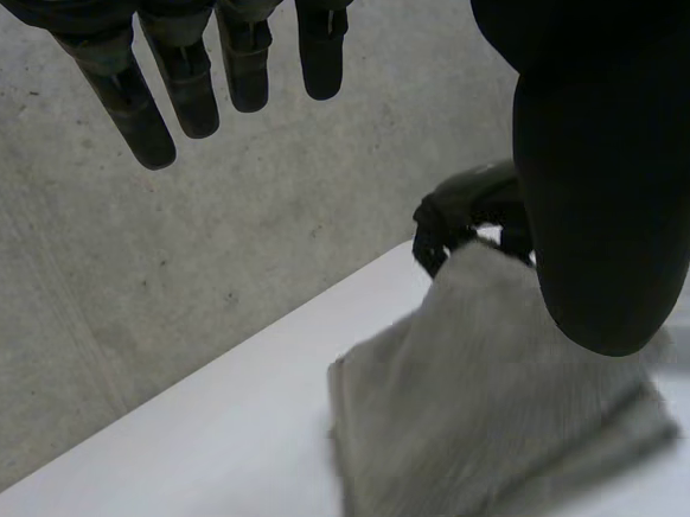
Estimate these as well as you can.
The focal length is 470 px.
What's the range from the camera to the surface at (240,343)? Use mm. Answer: Maybe 750 millimetres.
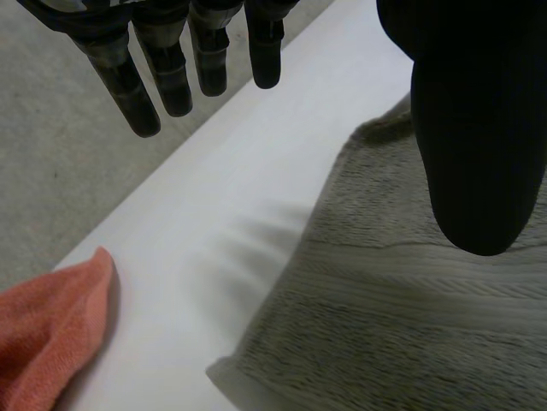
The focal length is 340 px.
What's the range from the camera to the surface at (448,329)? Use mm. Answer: Maybe 137 millimetres.
